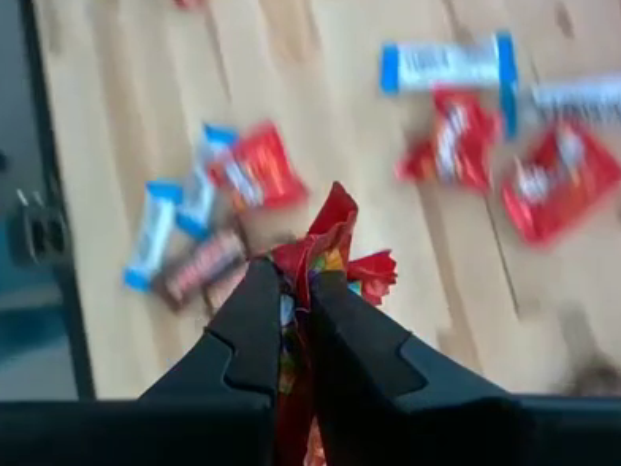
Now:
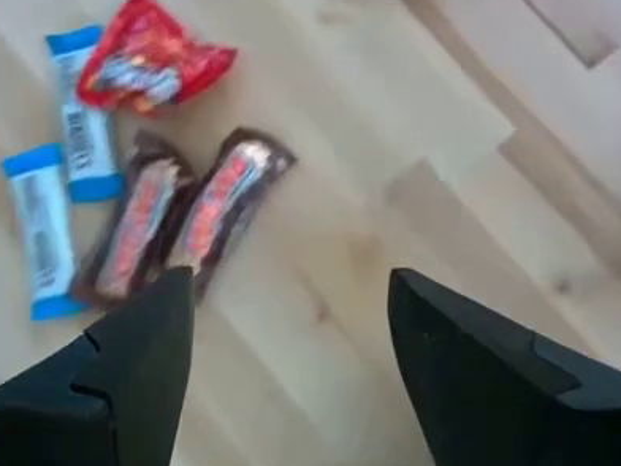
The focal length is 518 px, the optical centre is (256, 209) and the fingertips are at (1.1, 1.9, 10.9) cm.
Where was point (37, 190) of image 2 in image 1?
[159, 208]
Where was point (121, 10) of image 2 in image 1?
[254, 130]
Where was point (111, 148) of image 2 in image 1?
[210, 209]
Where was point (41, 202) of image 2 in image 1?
[158, 216]
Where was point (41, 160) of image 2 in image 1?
[169, 193]
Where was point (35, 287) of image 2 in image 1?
[133, 262]
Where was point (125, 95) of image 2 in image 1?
[232, 188]
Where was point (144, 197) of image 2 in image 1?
[214, 247]
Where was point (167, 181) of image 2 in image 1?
[229, 245]
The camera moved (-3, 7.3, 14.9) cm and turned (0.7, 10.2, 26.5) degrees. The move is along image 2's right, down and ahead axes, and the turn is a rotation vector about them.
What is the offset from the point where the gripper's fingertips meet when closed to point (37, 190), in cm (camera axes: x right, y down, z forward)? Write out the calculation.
Same point in image 1: (159, 208)
Lens distortion: small
With the camera's turn undone = (159, 208) rotated by (-0.7, -10.2, -26.5) degrees = (74, 282)
Shift in y = 282 - 190 = 92 px
Pixels from centre = 282 - 209 = 73 px
Depth = (focal length · move down - pixels from centre · move ahead) / shift = (518 · 7.3 - 73 · 14.9) / 92 = (3781.4 - 1087.7) / 92 = 2693.7 / 92 = 29.3 cm
Right of the camera = (x - centre x) · depth / focal length = (37 - 256) · 29.3 / 518 = -12.4 cm
Down from the camera = (y - centre y) · depth / focal length = (190 - 209) · 29.3 / 518 = -1.1 cm
From the fingertips = (right, down, depth) - fingertips = (-12.4, -1.1, 29.3) - (1.1, 1.9, 10.9) = (-13.5, -3.0, 18.4) cm
Is that point where the fingertips would close? no
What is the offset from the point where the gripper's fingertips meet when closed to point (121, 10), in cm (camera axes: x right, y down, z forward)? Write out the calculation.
Same point in image 1: (254, 130)
Lens distortion: small
With the camera's turn undone = (254, 130) rotated by (-0.7, -10.2, -26.5) degrees = (129, 165)
Shift in y = 165 - 10 = 155 px
Pixels from centre = 165 - 209 = -44 px
Depth = (focal length · move down - pixels from centre · move ahead) / shift = (518 · 7.3 - (-44) · 14.9) / 155 = (3781.4 - (-655.6)) / 155 = 4437 / 155 = 28.6 cm
Right of the camera = (x - centre x) · depth / focal length = (121 - 256) · 28.6 / 518 = -7.5 cm
Down from the camera = (y - centre y) · depth / focal length = (10 - 209) · 28.6 / 518 = -11.0 cm
From the fingertips = (right, down, depth) - fingertips = (-7.5, -11.0, 28.6) - (1.1, 1.9, 10.9) = (-8.6, -12.9, 17.7) cm
Is that point where the fingertips would close? no
